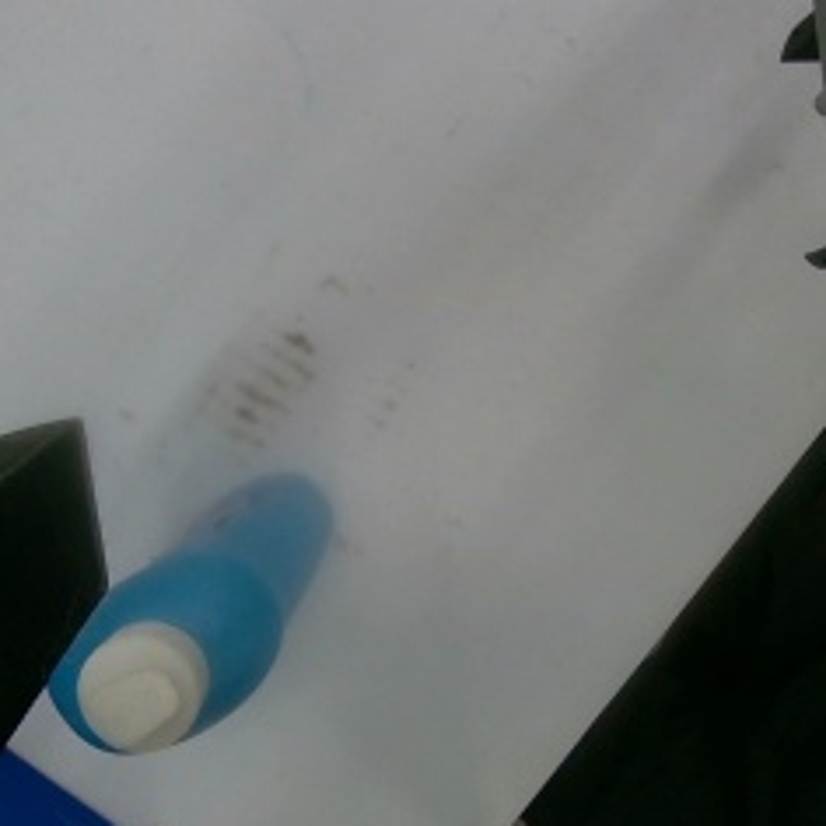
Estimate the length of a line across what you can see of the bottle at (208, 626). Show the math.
Real size ~ 4.8 cm
Edges: (157, 562), (258, 687)
Apparent size = sqrt((258 - 157)**2 + (687 - 562)**2) = 161 px
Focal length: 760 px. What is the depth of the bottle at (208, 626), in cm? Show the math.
Distance = focal length * real size / apparent size = 760 * 4.8 / 161 = 22.7 cm
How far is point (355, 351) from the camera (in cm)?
38.0
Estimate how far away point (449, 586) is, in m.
0.39
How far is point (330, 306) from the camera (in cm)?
37.8
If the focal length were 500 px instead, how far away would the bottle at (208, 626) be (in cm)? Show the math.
Distance = focal length * real size / apparent size = 500 * 4.8 / 161 = 14.9 cm
